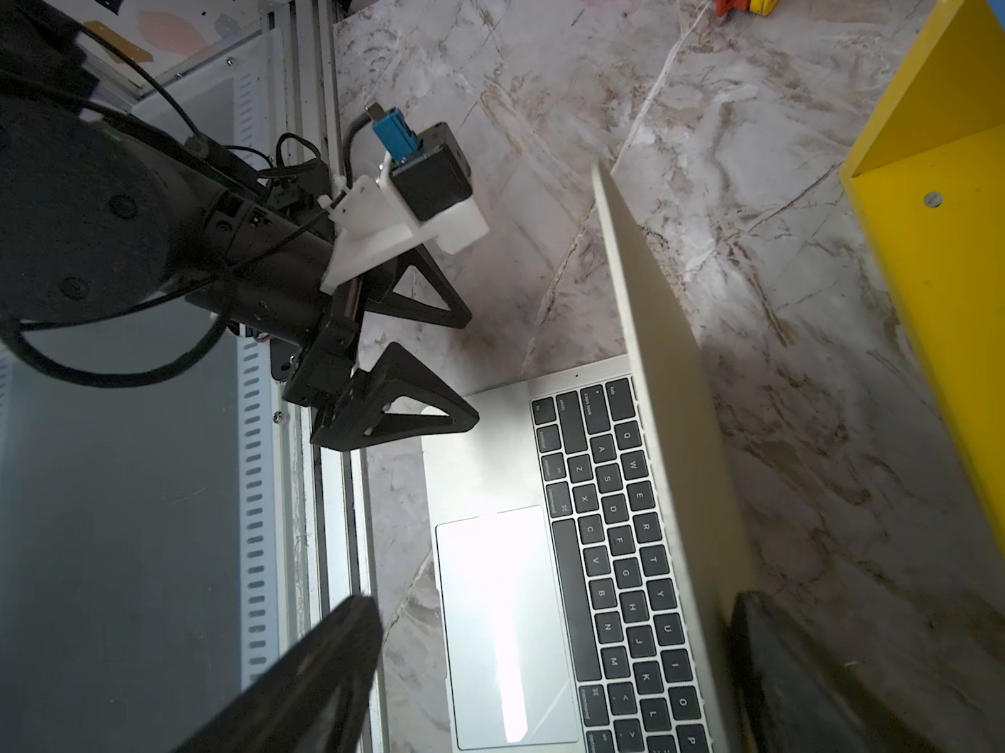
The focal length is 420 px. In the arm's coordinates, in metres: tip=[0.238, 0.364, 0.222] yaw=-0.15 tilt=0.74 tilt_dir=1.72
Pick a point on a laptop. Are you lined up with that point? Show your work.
Laptop: at (595, 566)
Spot straight below the gripper: (635, 529)
Offset right in the picture ≈ -0.027 m
Offset up in the picture ≈ -0.023 m
Picture right, in the arm's axes = (cos(yaw), sin(yaw)) = (cos(-0.15), sin(-0.15)) = (0.989, -0.149)
Picture up, in the arm's axes = (-sin(yaw), cos(yaw)) = (0.149, 0.989)
Move = offset right × picture right + offset up × picture up = -0.027 × (0.989, -0.149) + (-0.023) × (0.149, 0.989) = (-0.030, -0.019) m
Target = tip + move = (0.238, 0.364) + (-0.030, -0.019) = (0.208, 0.345) m
Length of the move = √((-0.030)² + (-0.019)²) = 0.036 m
Lined up (within 0.02 m)? 0.036 ≥ 0.02, so no
